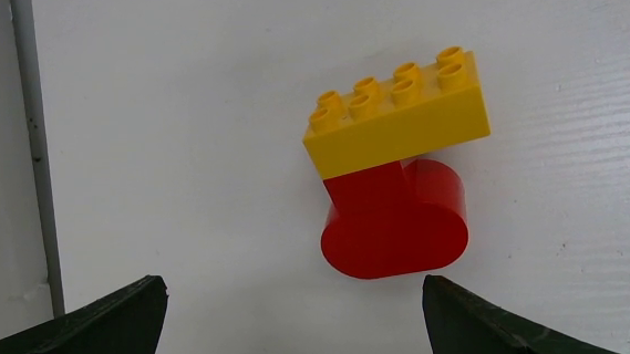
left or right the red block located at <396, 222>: right
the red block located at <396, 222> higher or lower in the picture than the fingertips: higher
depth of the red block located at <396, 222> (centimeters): 17.6
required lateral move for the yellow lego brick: right
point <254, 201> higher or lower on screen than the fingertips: higher
